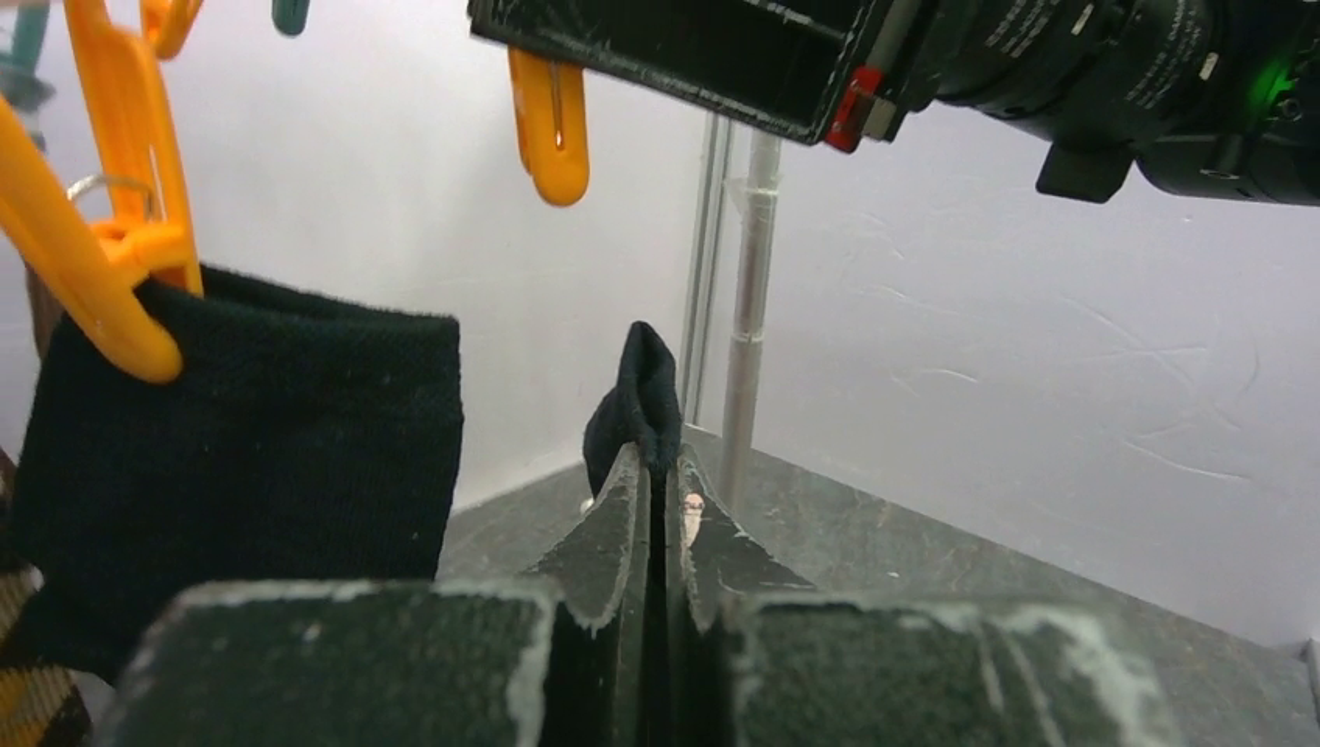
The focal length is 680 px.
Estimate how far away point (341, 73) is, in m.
0.527
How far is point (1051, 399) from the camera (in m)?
0.719
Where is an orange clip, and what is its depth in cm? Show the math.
Location: (547, 81)
Endpoints: (517, 129), (583, 124)
Apparent span = √((583 - 517)² + (129 - 124)²) = 66 px
True span ≈ 1.6 cm
Depth = focal length × true span / apparent span = 680 × 1.6 / 66 = 16.5 cm
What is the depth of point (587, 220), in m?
0.774
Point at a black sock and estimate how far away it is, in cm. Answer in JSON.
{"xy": [318, 434], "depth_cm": 14.8}
